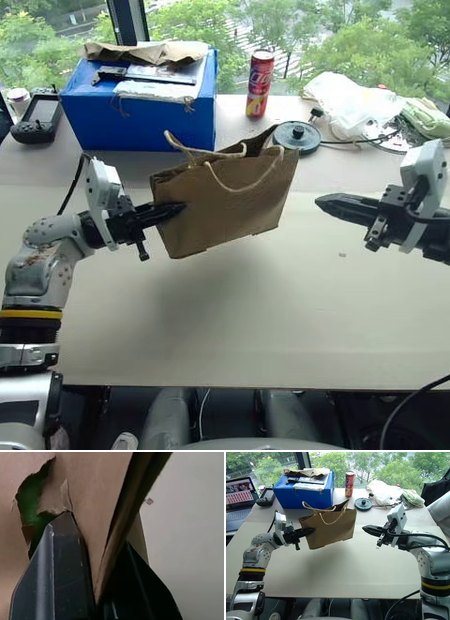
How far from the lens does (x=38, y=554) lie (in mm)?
69

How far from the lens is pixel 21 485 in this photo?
0.367 ft

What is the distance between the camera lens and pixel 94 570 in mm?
68

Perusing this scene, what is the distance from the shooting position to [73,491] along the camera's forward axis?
94mm

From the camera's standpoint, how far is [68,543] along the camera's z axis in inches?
2.80

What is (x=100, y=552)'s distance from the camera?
0.07 m

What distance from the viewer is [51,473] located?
107 millimetres

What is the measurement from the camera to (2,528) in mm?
122

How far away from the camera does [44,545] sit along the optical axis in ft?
0.23
